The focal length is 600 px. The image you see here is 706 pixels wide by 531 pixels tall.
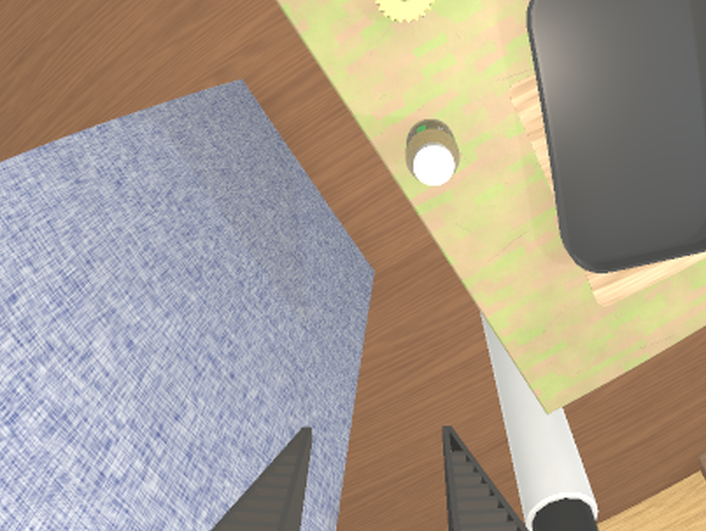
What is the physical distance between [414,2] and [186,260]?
424 mm

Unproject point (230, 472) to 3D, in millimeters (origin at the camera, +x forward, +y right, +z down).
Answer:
(580, -128, 210)

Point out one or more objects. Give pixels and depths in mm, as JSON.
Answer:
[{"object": "bottle", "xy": [431, 151], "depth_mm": 423}, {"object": "tray", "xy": [636, 113], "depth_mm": 482}]

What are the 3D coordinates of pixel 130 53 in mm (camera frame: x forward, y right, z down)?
(1293, -533, -493)

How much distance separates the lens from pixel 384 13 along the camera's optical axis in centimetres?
47.8

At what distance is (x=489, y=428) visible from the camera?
5.193 ft

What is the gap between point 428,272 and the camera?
1.43m

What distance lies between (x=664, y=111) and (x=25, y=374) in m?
0.59

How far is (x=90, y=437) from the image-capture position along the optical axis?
44.6cm

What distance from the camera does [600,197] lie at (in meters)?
0.51

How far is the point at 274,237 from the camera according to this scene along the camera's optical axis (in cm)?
100.8

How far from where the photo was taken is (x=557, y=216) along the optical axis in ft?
1.73

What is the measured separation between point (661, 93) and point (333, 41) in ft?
0.97

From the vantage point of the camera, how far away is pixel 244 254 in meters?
0.88
